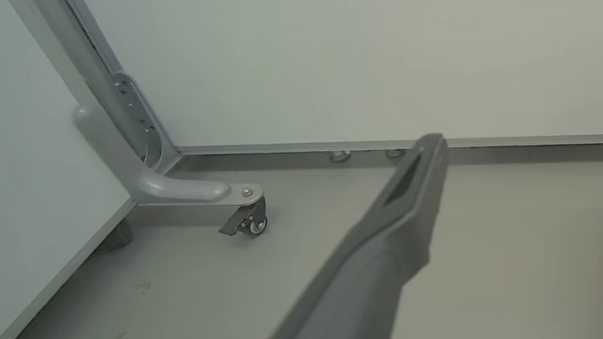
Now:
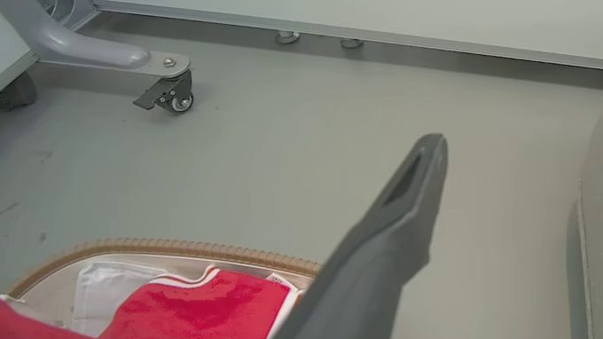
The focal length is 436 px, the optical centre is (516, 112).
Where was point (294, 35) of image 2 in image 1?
[346, 153]
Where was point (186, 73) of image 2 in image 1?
[261, 199]
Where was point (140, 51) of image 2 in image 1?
[222, 186]
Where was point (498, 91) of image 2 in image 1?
[530, 177]
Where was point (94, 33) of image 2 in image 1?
[177, 175]
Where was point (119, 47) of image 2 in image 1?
[204, 184]
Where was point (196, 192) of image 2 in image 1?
[277, 304]
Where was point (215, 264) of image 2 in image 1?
out of view
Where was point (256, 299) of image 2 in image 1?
out of view
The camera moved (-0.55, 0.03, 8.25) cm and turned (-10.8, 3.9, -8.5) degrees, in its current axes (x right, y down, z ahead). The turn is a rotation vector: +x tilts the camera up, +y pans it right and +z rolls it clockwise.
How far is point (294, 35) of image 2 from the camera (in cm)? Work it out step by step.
Same point in image 1: (346, 153)
Lens distortion: small
Corrected for the turn = (346, 153) rotated by (10.8, -3.9, 8.5) degrees = (312, 42)
Disparity in x = 312 - 294 = 18 px
Pixels from centre = 312 - 516 = -204 px
Depth = (focal length × move right - pixels from centre × move ahead) / disparity = (436 × (-0.55) - (-204) × 8.25) / 18 = (-239.8 - (-1683)) / 18 = 1443.2 / 18 = 80.2 cm
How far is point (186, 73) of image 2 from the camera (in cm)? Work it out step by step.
Same point in image 1: (261, 199)
Lens distortion: too large to triangulate
Depth by eye ≈ 61.6 cm
